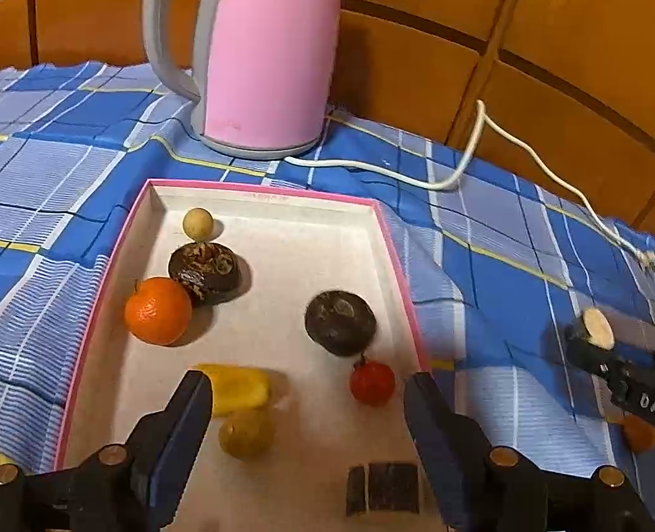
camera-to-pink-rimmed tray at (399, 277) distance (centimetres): 26.3
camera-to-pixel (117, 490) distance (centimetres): 6.1
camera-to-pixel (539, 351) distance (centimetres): 29.2
